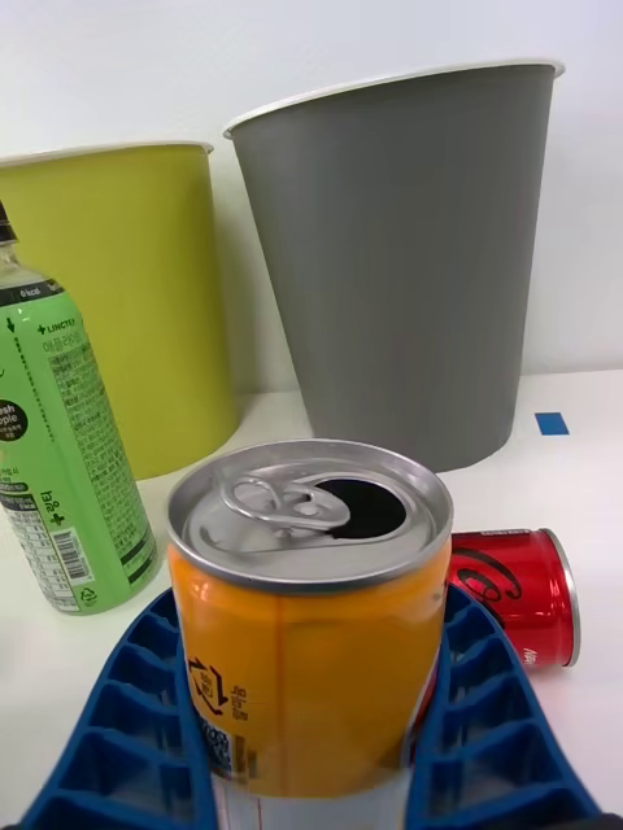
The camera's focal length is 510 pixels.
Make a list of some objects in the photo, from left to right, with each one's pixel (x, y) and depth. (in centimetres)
- green plastic bottle: [69, 494]; 23.9 cm
- yellow-green bin: [127, 230]; 31.8 cm
- gray bin: [396, 218]; 27.0 cm
- red can: [525, 579]; 18.4 cm

